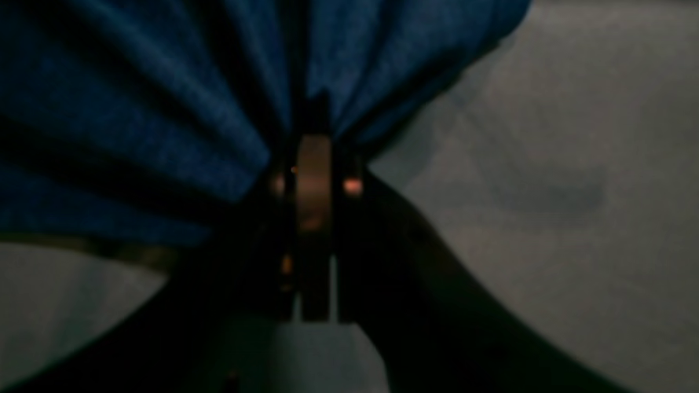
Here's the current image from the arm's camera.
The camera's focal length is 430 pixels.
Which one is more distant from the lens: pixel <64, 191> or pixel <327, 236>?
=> Pixel <64, 191>.
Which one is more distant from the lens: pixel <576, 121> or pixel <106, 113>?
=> Pixel <576, 121>.
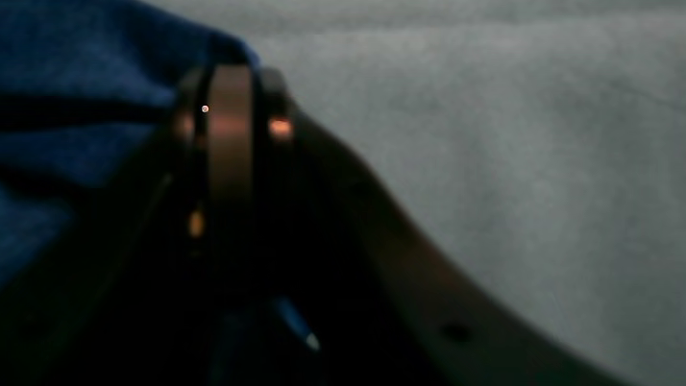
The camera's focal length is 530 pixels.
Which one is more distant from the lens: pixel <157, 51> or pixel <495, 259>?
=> Pixel <495, 259>.
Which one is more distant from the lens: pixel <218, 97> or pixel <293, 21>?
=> Pixel <293, 21>.
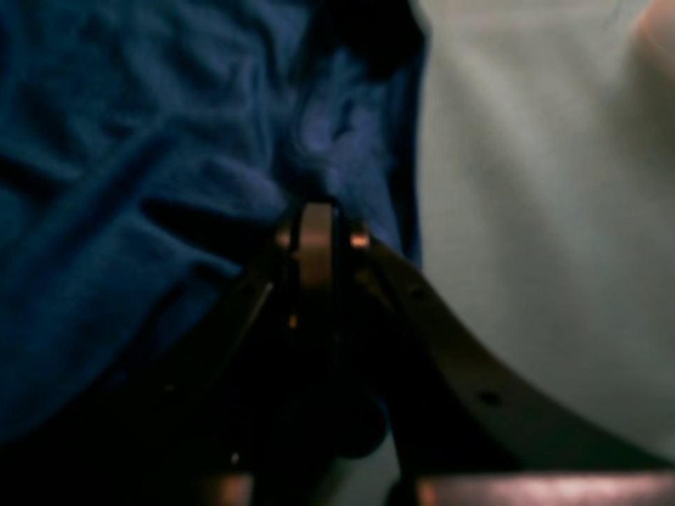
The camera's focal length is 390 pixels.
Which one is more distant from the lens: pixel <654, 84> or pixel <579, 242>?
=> Pixel <654, 84>.
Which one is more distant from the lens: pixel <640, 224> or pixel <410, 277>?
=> Pixel <640, 224>.
